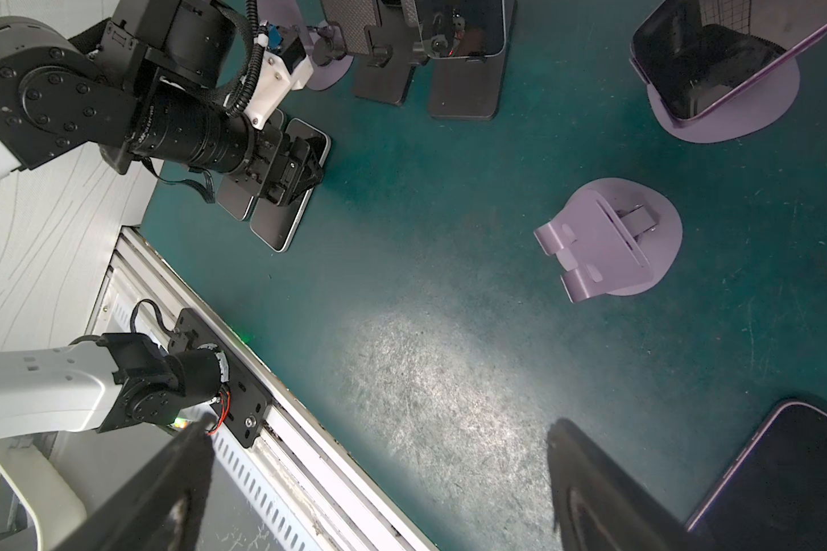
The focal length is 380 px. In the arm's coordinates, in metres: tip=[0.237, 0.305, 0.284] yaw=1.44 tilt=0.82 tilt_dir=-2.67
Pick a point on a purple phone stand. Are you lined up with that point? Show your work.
Purple phone stand: at (612, 237)
Going straight down, the gripper lands at: (539, 340)
Offset right in the image: about 0.057 m
Offset up in the image: about 0.065 m
Image right, in the arm's axes = (cos(yaw), sin(yaw)) = (cos(1.44), sin(1.44)) = (0.130, 0.991)
Image up, in the arm's axes = (-sin(yaw), cos(yaw)) = (-0.991, 0.130)
Move = offset right * image right + offset up * image up = 0.057 * (0.130, 0.991) + 0.065 * (-0.991, 0.130) = (-0.057, 0.065) m
Goal = tip + move = (0.237, 0.305) + (-0.057, 0.065) = (0.180, 0.370) m
Distance to move = sqrt((-0.057)^2 + 0.065^2) = 0.086 m
Lined up (within 0.02 m)? 0.086 >= 0.02, so no
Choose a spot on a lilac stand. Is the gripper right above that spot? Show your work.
Lilac stand: at (760, 104)
Going straight down, the gripper lands at: (539, 340)
Offset right in the image: about 0.155 m
Offset up in the image: about 0.157 m
Image right, in the arm's axes = (cos(yaw), sin(yaw)) = (cos(1.44), sin(1.44)) = (0.130, 0.991)
Image up, in the arm's axes = (-sin(yaw), cos(yaw)) = (-0.991, 0.130)
Move = offset right * image right + offset up * image up = 0.155 * (0.130, 0.991) + 0.157 * (-0.991, 0.130) = (-0.135, 0.174) m
Goal = tip + move = (0.237, 0.305) + (-0.135, 0.174) = (0.102, 0.479) m
Distance to move = sqrt((-0.135)^2 + 0.174^2) = 0.220 m
Lined up (within 0.02 m)? 0.220 >= 0.02, so no
